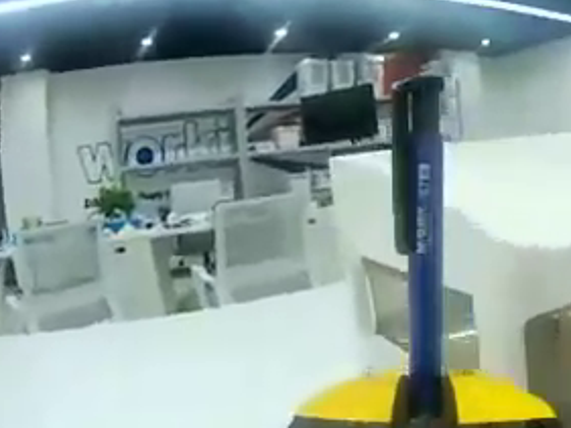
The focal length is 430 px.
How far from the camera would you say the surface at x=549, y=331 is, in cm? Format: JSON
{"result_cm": 10.9}
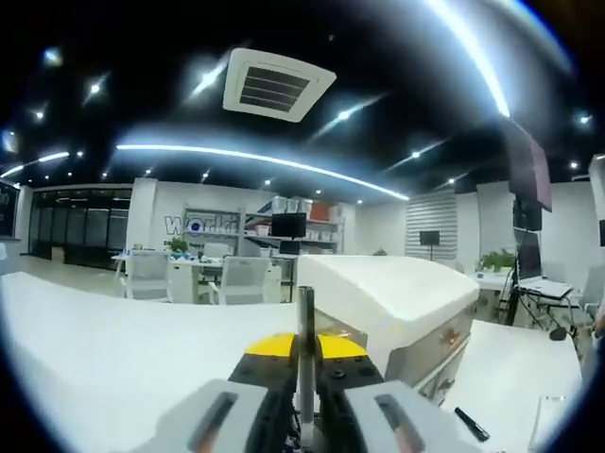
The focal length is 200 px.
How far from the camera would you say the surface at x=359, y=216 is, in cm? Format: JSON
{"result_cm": 604.8}
